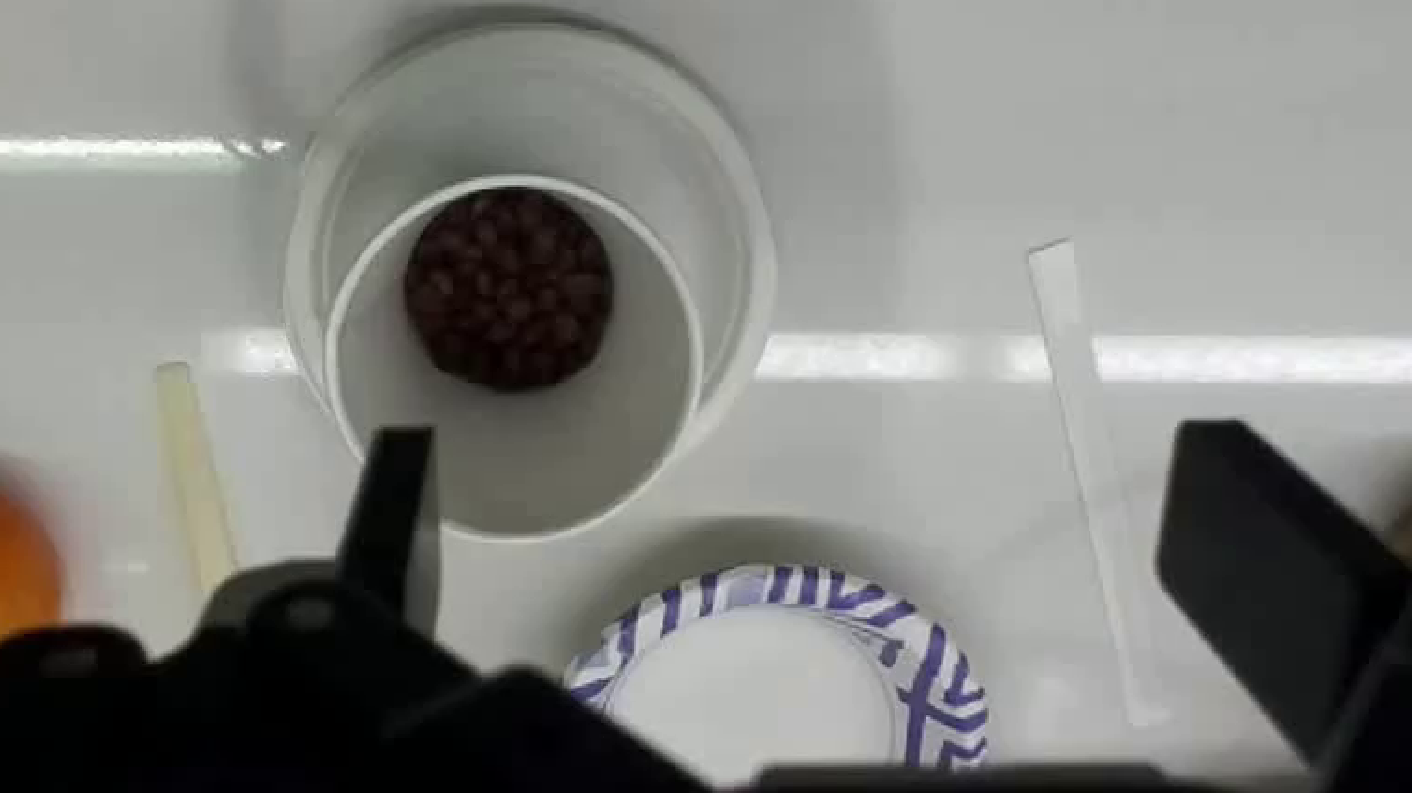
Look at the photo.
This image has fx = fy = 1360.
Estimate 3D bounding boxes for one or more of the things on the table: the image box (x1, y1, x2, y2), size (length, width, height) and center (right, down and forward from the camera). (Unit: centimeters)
white bowl: [285, 22, 776, 447], [14.2, 11.5, 4.7], [-4.7, -4.7, 38.5] cm

